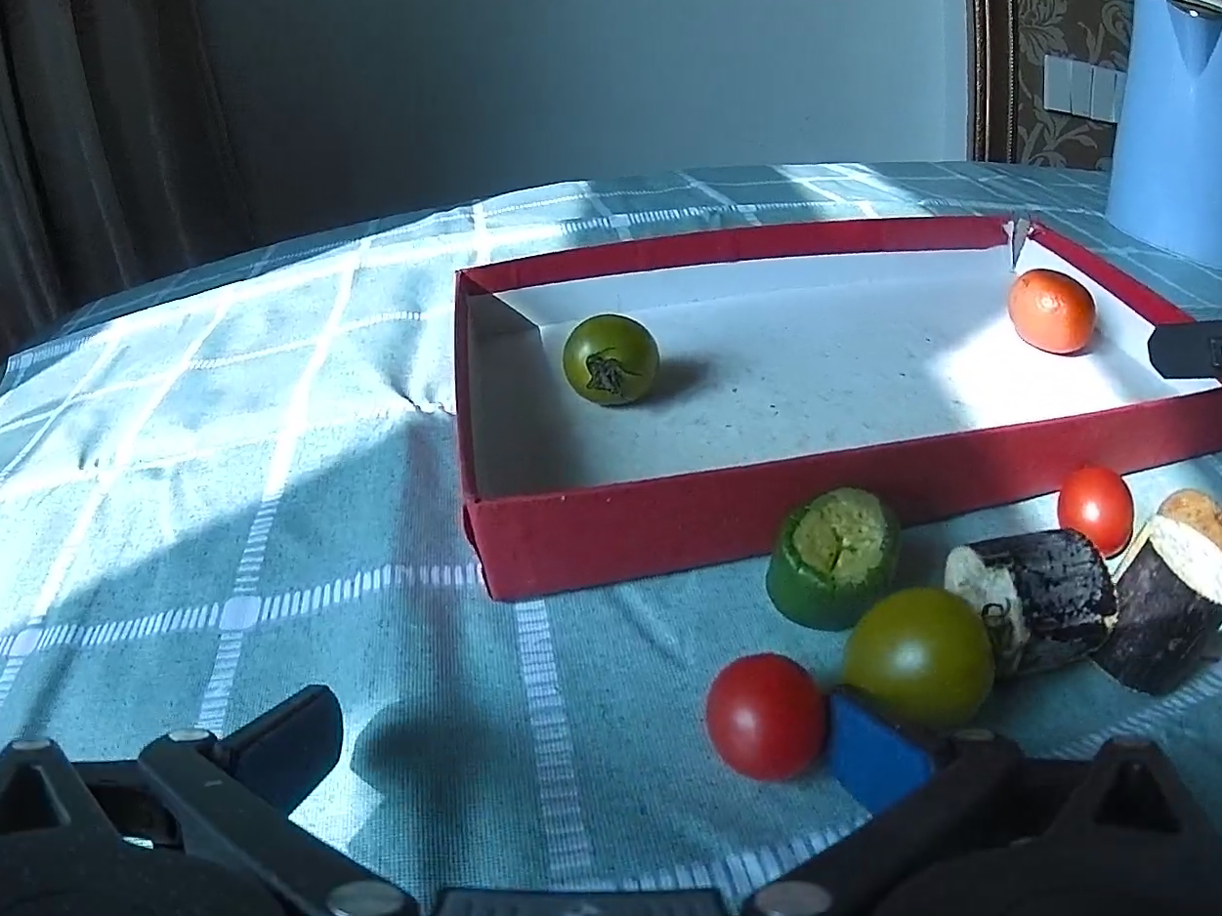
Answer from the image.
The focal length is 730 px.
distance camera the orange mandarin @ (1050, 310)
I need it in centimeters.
~26.6 centimeters.

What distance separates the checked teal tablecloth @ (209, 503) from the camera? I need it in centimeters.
~25.0 centimeters.

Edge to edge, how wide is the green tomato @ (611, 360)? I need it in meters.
~0.035 meters.

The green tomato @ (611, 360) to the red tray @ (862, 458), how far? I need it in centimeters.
~10.1 centimeters.

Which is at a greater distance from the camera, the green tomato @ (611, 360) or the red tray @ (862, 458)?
The green tomato.

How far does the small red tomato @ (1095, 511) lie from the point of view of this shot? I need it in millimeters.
~174 millimeters.

